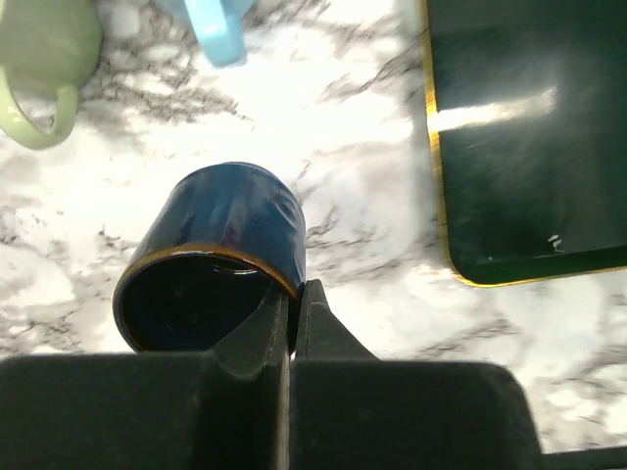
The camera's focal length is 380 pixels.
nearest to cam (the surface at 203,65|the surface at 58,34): surface at 58,34
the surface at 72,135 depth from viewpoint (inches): 10.5
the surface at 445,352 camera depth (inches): 11.4
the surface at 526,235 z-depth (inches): 10.7
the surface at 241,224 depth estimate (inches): 5.0
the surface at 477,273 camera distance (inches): 10.5
